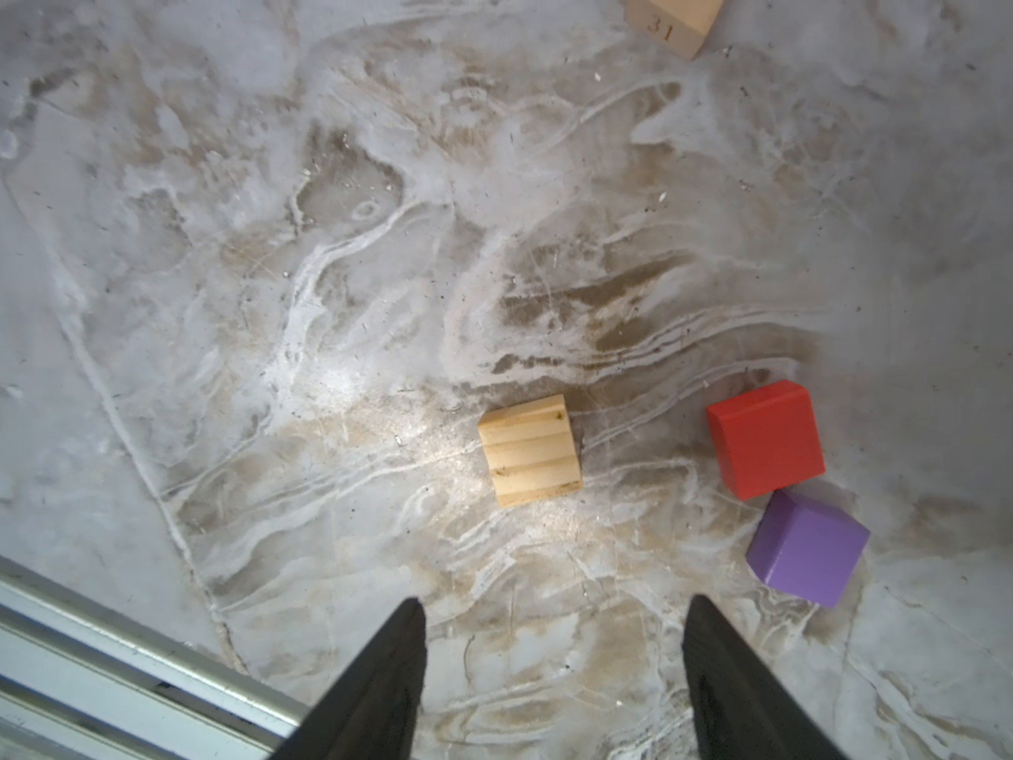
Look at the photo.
from the camera's view, the red cube located at (761,425) is, relative to the small tan wooden cube located at (525,434), on the right.
To be in the horizontal centre of the wrist-camera image, the purple cube located at (808,542) would need to be nudged to the left.
In image terms, the vertical direction the purple cube located at (808,542) must move to reach the red cube located at (761,425) is up.
